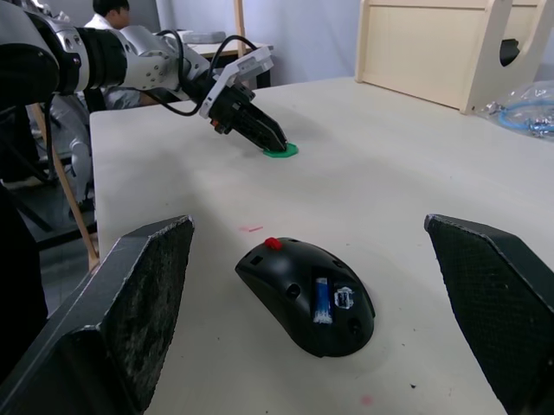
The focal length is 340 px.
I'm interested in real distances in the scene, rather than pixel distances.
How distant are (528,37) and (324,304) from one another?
2.113ft

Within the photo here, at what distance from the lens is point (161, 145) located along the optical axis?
48.7cm

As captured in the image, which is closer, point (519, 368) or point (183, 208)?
point (519, 368)

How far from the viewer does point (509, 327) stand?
0.218 ft

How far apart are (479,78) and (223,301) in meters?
0.574

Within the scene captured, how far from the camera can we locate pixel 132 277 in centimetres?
6.4

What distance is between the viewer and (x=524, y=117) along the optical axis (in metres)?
0.516

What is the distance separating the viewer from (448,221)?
92mm

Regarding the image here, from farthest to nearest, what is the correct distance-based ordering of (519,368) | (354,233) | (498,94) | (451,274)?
(498,94) → (354,233) → (451,274) → (519,368)

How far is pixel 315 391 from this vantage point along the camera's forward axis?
185 mm

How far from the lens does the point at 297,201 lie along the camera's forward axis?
353 mm

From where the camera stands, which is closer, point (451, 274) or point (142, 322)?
point (142, 322)

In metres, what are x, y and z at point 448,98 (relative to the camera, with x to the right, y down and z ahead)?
(0.315, -0.190, 0.619)

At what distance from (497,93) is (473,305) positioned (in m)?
0.676

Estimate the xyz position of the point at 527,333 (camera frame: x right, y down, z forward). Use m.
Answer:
(0.046, 0.024, 0.062)

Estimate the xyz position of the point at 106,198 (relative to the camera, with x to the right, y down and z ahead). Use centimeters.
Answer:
(-18.7, -0.4, 36.8)

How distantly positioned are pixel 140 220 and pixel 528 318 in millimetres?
327

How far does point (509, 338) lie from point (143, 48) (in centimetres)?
42.2

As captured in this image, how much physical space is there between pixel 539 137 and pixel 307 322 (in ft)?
1.671

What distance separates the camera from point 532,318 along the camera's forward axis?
0.199 ft

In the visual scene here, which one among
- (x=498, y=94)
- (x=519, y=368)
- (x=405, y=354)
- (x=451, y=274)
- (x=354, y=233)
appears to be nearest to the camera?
(x=519, y=368)

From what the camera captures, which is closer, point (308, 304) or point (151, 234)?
point (151, 234)

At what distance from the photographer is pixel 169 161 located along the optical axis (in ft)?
1.450
